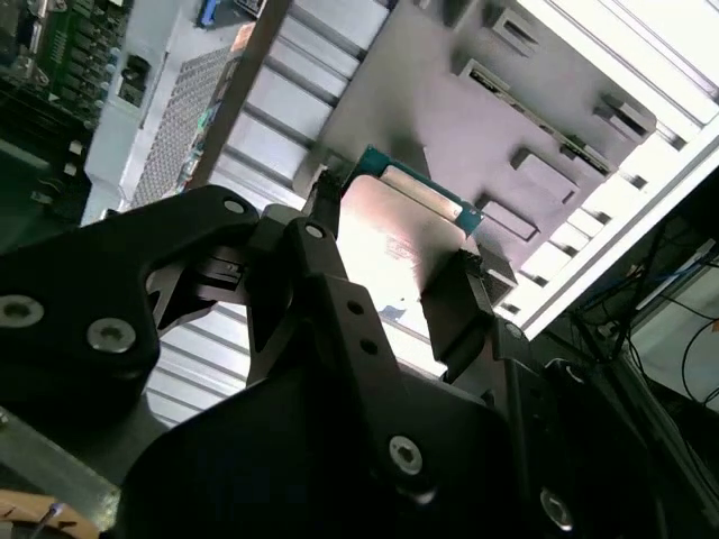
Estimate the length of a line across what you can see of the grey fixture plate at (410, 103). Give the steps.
Actual size ≈ 21.7 cm
Edges: (359, 69), (584, 201)
Apparent size = √((584 - 359)² + (201 - 69)²) = 261 px
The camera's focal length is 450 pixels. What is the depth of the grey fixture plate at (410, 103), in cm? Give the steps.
Distance = focal length × actual size / apparent size = 450 × 21.7 / 261 = 37.4 cm
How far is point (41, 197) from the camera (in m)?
0.33
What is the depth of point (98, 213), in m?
0.23
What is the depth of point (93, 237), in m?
0.08
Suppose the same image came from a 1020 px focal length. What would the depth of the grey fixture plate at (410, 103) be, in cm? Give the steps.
Distance = focal length × actual size / apparent size = 1020 × 21.7 / 261 = 84.8 cm
